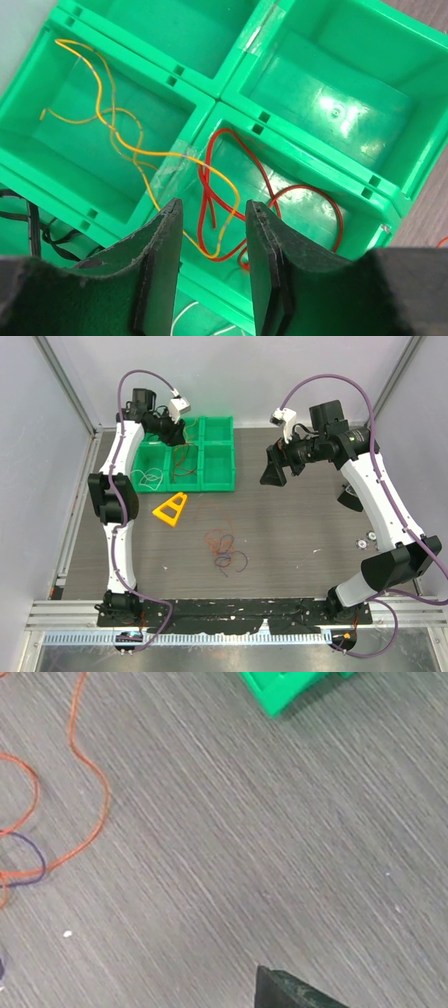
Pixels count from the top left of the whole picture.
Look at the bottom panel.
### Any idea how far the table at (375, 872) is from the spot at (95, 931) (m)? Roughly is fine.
0.18 m.

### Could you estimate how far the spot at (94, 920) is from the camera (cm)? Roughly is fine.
43 cm.

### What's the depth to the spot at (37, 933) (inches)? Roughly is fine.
17 in.

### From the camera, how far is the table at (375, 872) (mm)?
425 mm.

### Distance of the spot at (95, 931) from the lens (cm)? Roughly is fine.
43 cm.

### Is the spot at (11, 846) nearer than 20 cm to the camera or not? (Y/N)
N.

